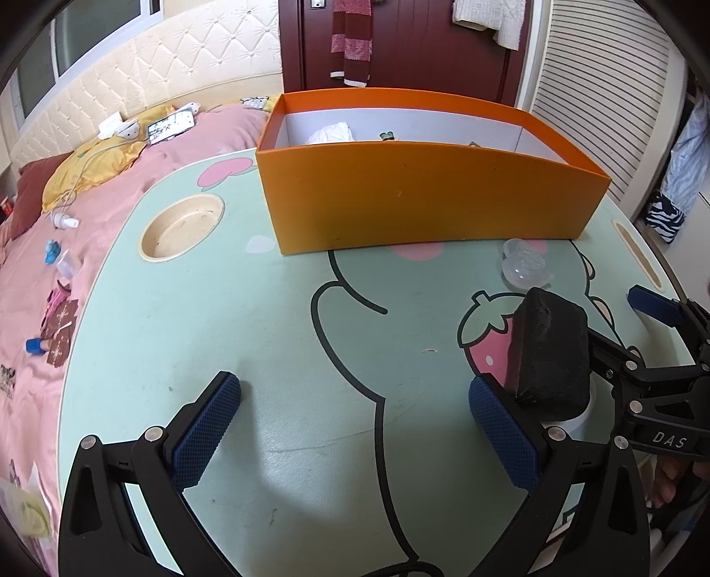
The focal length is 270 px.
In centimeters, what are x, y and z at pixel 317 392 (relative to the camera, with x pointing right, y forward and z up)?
(-1.5, 11.1, -4.0)

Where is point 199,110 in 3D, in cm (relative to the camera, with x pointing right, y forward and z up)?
(-52.1, 65.8, 63.6)

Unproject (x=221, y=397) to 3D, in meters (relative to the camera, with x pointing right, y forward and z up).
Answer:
(-0.050, 0.090, -0.038)

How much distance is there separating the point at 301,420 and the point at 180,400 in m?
0.06

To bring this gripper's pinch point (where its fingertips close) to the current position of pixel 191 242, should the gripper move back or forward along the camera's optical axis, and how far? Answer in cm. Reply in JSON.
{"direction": "forward", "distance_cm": 3.9}

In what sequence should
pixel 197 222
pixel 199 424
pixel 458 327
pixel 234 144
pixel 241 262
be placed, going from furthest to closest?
pixel 234 144 → pixel 197 222 → pixel 241 262 → pixel 458 327 → pixel 199 424

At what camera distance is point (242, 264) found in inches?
6.03

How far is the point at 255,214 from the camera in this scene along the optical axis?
0.595 ft

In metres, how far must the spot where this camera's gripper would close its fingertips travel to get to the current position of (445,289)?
0.07

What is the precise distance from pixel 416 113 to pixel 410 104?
11 mm

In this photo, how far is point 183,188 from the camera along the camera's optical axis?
0.21m

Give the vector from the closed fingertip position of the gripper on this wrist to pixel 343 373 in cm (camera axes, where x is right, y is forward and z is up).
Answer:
(-0.4, -1.5, 0.2)

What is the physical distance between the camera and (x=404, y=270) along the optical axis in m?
0.15

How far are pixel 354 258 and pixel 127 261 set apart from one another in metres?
0.18

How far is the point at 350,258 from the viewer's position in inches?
6.08

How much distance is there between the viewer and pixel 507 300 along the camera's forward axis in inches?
5.43

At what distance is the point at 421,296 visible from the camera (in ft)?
0.46

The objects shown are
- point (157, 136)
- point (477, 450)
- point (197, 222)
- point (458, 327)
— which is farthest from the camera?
point (157, 136)

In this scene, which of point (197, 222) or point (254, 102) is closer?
point (197, 222)

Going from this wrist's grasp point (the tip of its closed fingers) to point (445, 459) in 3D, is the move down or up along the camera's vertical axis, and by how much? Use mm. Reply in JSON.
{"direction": "down", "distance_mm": 31}

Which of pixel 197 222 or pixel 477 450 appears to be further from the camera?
pixel 197 222

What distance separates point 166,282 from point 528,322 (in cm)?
20.2

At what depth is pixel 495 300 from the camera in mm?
138

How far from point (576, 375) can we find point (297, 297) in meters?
0.14

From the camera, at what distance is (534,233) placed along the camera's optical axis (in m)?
0.16

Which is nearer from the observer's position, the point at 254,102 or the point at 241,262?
the point at 241,262

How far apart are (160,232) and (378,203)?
0.18m
